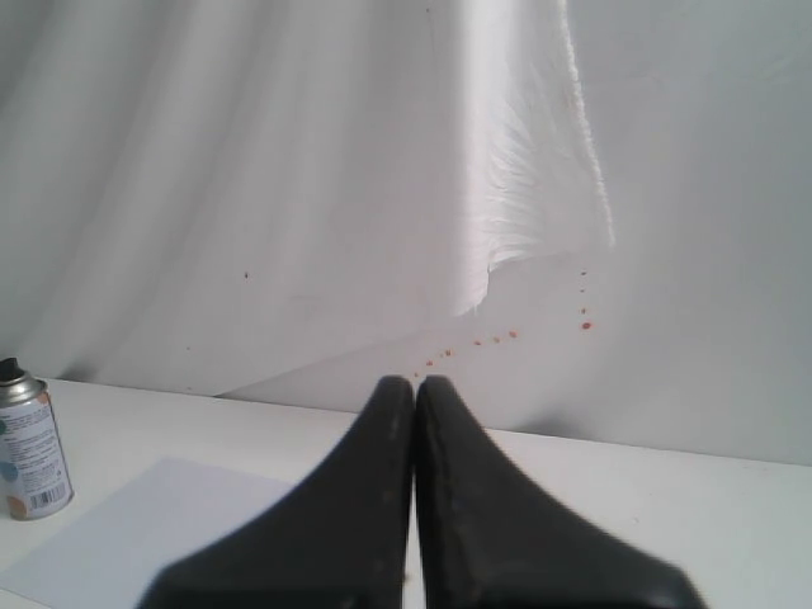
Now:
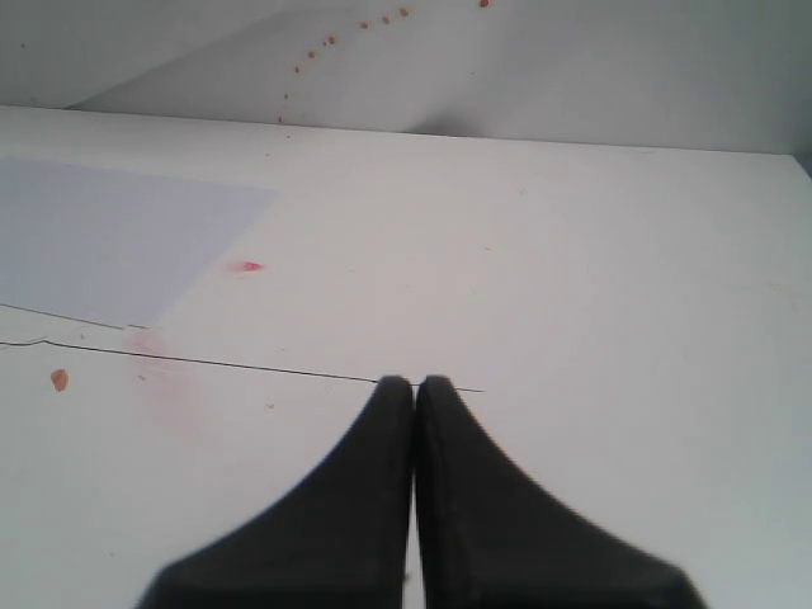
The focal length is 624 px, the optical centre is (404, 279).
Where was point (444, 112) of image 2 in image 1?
[554, 414]
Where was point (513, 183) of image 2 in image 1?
[628, 505]
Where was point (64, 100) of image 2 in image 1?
[215, 390]
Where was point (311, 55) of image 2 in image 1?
[430, 363]
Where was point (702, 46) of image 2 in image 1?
[811, 372]
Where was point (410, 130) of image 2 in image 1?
[522, 429]
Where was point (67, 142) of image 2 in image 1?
[216, 438]
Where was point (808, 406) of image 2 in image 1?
out of view
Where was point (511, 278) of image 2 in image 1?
out of view
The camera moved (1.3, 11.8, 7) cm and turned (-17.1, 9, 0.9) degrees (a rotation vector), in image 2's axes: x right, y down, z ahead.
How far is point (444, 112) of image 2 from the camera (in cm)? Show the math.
Match in image 1: (554, 414)
Lens distortion: small
Corrected for the turn = (554, 414) rotated by (17.1, -9, -0.9) degrees = (451, 223)
Parallax in y = 223 - 112 = 111 px
Pixels from centre = 223 - 279 = -56 px
Depth = (focal length * move down - pixels from centre * move ahead) / parallax = (624 * 11.8 - (-56) * 7) / 111 = (7363.2 - (-392)) / 111 = 7755.2 / 111 = 69.9 cm
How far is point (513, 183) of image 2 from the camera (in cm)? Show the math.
Match in image 1: (628, 505)
Lens distortion: small
Corrected for the turn = (628, 505) rotated by (17.1, -9, -0.9) degrees = (514, 302)
Parallax in y = 302 - 183 = 119 px
Pixels from centre = 302 - 279 = 23 px
Depth = (focal length * move down - pixels from centre * move ahead) / parallax = (624 * 11.8 - 23 * 7) / 119 = (7363.2 - 161) / 119 = 7202.2 / 119 = 60.5 cm
